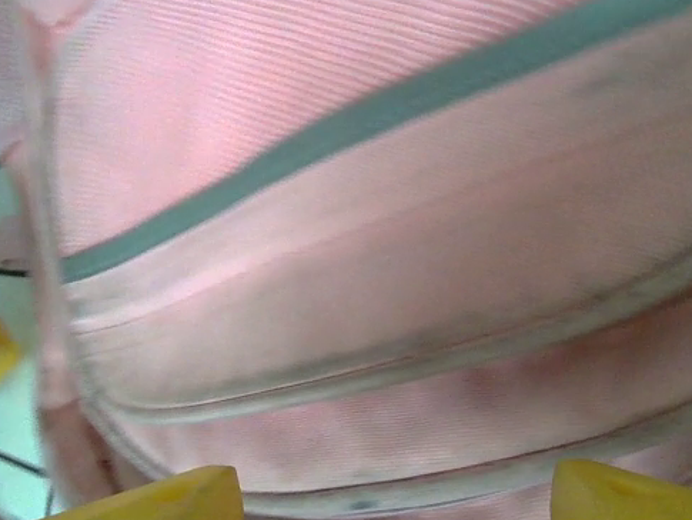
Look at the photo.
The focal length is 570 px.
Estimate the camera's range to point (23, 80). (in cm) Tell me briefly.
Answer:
In this image, the depth of point (23, 80) is roughly 23.1 cm.
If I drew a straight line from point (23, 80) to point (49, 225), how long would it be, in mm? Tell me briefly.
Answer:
Point (49, 225) lies at a distance from point (23, 80) of about 66 mm.
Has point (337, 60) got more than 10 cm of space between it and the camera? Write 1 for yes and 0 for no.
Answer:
1
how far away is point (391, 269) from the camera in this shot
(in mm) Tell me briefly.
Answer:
Point (391, 269) appears at a camera distance of 130 mm.
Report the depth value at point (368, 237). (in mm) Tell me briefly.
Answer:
The range from the camera to point (368, 237) is 133 mm.
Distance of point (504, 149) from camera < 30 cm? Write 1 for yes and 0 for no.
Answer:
1
